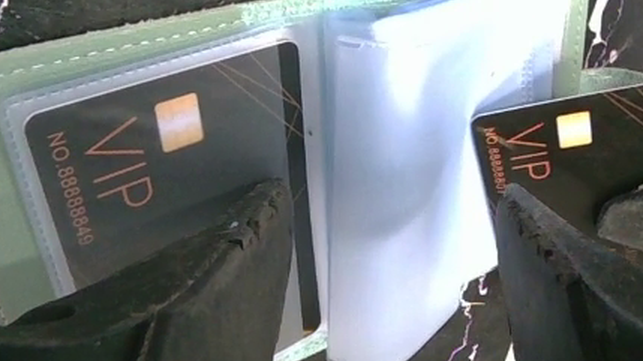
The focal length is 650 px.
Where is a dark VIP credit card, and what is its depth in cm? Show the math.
Pixel: (153, 149)
Endpoints: (43, 183), (303, 150)
Size in pixels = √((303 − 43)² + (183 − 150)²) = 262 px
Real size ≈ 5.2 cm
Depth = focal length × real size ÷ size in pixels = 650 × 5.2 ÷ 262 = 12.9 cm
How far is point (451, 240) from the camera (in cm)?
17.8
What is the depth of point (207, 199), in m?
0.136
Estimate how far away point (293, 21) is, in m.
0.136
